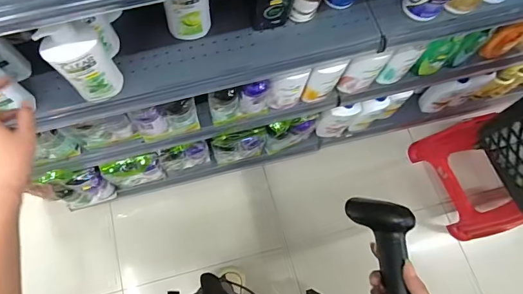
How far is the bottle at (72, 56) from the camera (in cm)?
64.9
